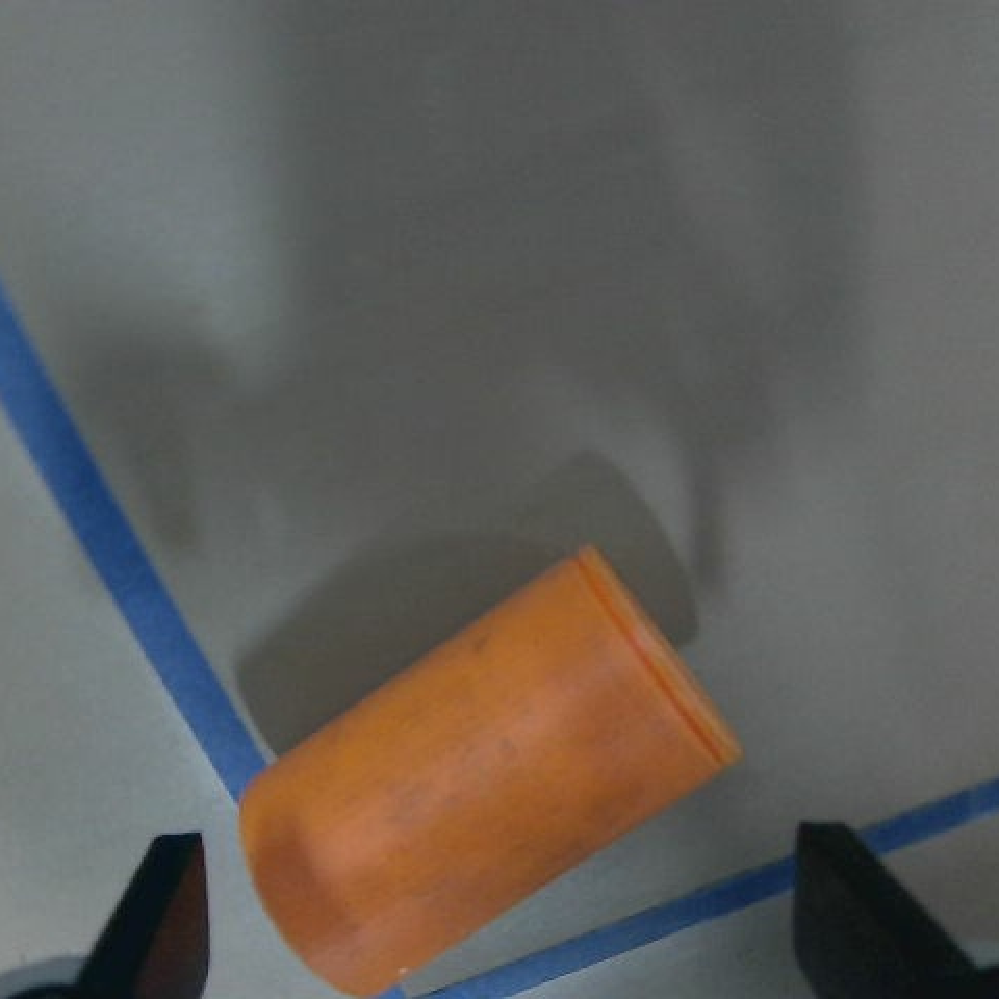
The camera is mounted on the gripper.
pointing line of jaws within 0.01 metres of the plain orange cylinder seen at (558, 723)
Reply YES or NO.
NO.

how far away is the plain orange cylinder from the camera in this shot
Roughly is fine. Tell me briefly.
The depth is 0.16 metres.

